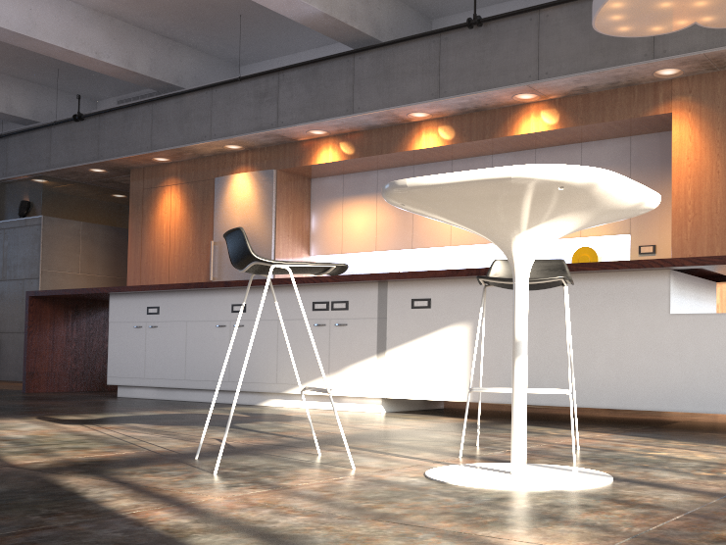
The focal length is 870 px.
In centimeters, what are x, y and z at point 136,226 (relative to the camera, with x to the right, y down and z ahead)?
(-282, -56, 1126)

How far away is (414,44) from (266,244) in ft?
9.39

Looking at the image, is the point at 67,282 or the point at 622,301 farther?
the point at 67,282

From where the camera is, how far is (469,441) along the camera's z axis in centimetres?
400

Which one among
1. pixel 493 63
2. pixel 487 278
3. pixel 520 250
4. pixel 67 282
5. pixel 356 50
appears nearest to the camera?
pixel 520 250

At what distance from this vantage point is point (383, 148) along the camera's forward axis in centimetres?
889

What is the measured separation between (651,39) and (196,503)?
18.6 feet

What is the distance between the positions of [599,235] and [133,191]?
6.16 metres

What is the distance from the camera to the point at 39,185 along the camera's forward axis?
12.0m

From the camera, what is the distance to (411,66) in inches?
320

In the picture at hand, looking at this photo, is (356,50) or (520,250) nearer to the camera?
(520,250)

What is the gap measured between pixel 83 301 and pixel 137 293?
152cm

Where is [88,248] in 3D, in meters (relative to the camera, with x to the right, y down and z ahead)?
(-3.68, -0.31, 12.19)

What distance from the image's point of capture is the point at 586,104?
24.6 feet

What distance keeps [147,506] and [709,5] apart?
479 cm

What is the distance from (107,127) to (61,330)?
318 cm

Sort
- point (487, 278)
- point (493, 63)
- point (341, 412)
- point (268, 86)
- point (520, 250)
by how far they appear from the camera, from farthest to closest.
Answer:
point (268, 86) → point (493, 63) → point (341, 412) → point (487, 278) → point (520, 250)

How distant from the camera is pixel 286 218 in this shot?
988cm

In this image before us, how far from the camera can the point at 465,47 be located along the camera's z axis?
7.77m

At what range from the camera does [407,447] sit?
146 inches

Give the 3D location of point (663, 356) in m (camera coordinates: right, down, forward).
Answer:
(1.70, 0.47, 4.75)

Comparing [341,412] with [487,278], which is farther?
[341,412]

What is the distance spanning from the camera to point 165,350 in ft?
24.4
